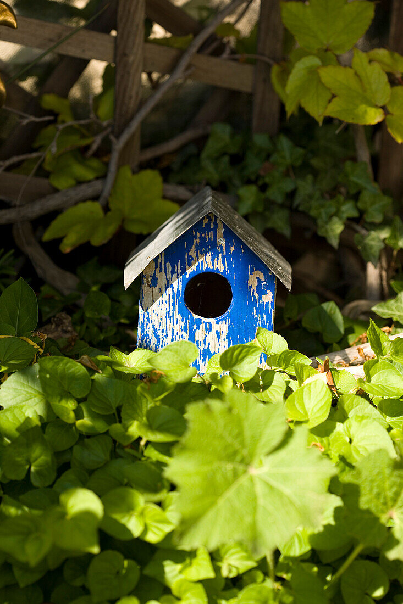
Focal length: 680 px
Am I right that the green leaf at (245, 476) is closer to the camera than the gray wooden roof at (190, 219), or not? Write 1 for yes and 0 for no. 1
What is the depth value of the spot at (366, 428)? Say it as you would aloud. Twenty-two inches
Find the depth of the spot at (192, 242). Say it as you would aloud. Twenty-eight inches
Determine the distance from the spot at (321, 68) to the green leaf at (245, 476). Say it as you would aloud. Twenty-four inches
How far is the spot at (342, 14) from me, looking through this camera? Say it as you would aloud. Thirty-six inches
The spot at (366, 428) to the gray wooden roof at (190, 219), how far? Say it as you would aloud. Ten inches
